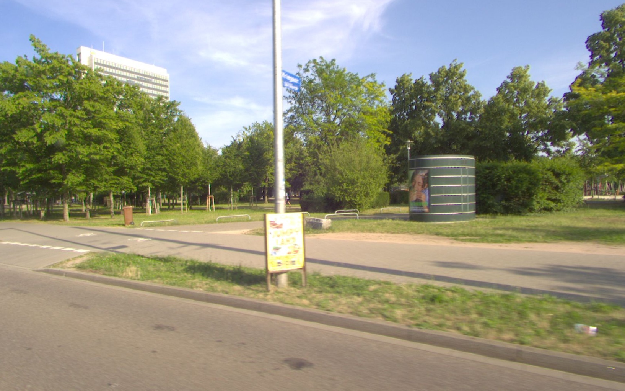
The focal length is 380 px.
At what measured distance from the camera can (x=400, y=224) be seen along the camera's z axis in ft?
48.7

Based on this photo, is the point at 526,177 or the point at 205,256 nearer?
the point at 205,256

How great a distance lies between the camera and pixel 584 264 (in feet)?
23.9

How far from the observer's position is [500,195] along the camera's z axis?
19291 millimetres

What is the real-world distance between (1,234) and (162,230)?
709 centimetres

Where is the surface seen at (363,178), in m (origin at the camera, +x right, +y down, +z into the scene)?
(3.37, -1.11, 25.21)

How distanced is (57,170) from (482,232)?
22.4m

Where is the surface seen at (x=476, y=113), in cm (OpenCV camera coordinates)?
(1796, -857, 4234)

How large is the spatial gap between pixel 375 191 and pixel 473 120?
1840 cm

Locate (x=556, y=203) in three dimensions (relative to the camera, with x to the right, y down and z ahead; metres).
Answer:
(13.32, 0.43, 21.34)

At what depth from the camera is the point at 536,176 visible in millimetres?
19008

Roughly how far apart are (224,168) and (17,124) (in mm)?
15921

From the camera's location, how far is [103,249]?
10.7 meters

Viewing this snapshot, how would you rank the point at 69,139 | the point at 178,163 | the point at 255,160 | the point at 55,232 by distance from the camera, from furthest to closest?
the point at 255,160
the point at 178,163
the point at 69,139
the point at 55,232

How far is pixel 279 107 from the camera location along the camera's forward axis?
600cm

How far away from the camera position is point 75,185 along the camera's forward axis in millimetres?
21201

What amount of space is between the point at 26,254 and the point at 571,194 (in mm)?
25068

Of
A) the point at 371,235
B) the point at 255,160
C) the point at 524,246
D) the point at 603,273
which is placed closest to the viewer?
the point at 603,273

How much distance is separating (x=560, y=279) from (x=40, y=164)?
24084 millimetres

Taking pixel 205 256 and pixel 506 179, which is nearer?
pixel 205 256

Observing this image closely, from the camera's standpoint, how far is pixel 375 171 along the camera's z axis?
997 inches

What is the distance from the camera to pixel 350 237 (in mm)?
11936

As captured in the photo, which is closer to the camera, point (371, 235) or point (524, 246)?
point (524, 246)
